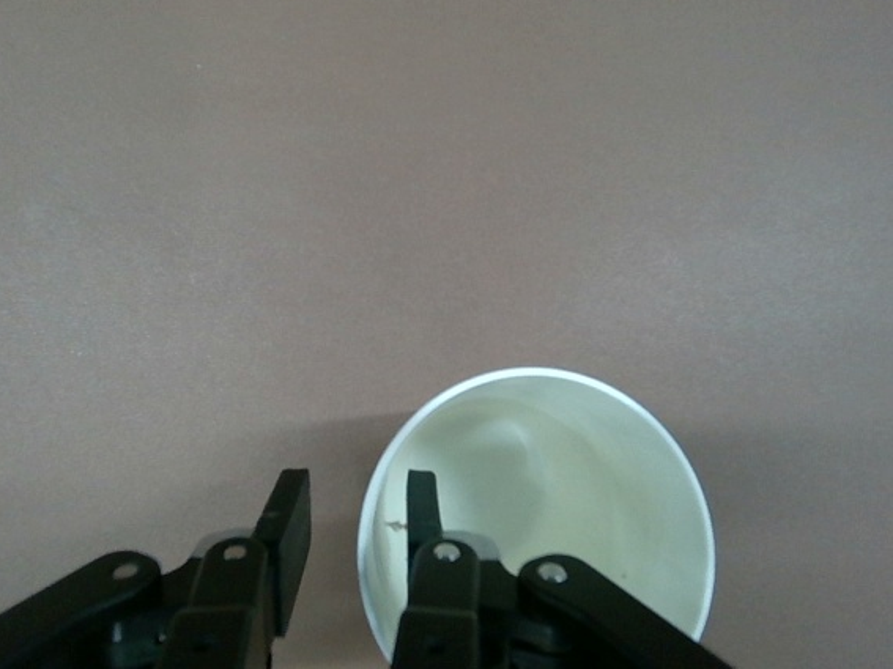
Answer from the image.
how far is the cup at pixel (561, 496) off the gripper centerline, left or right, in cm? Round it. For the cup at pixel (561, 496): 7 centimeters right.
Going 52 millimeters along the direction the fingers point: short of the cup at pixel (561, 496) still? No.
